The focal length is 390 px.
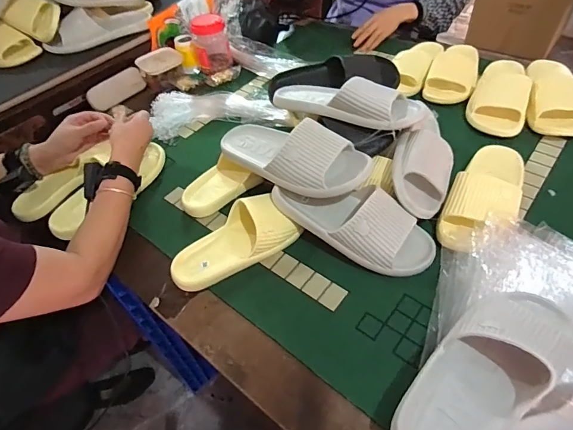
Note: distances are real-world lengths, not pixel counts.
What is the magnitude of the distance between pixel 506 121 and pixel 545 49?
141.5 centimetres

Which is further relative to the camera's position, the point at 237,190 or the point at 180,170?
the point at 180,170

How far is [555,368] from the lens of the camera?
388 millimetres

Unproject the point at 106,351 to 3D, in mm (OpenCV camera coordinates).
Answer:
(-348, 263, 738)

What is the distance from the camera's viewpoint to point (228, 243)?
63.2 cm

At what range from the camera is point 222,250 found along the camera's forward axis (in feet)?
2.057

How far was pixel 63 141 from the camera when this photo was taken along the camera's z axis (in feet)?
2.445

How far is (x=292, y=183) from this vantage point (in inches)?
23.55

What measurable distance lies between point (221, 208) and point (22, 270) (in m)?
0.309

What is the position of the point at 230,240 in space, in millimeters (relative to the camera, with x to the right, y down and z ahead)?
(-93, 43, 634)

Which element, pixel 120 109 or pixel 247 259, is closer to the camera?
pixel 247 259

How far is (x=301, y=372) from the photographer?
500 mm

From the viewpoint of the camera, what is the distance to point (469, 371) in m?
0.439

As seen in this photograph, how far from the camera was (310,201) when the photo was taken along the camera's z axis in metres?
0.631

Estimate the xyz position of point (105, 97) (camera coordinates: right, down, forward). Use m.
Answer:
(-0.447, -0.288, 0.941)

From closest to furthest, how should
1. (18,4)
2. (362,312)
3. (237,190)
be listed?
1. (362,312)
2. (237,190)
3. (18,4)

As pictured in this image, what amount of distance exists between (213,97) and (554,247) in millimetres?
734

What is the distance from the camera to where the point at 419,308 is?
1.765ft

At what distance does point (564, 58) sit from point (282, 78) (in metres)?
1.770

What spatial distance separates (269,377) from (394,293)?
0.211 m

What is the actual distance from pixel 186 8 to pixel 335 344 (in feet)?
3.017

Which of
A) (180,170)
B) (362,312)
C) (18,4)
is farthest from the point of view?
(18,4)

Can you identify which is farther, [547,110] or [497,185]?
[547,110]
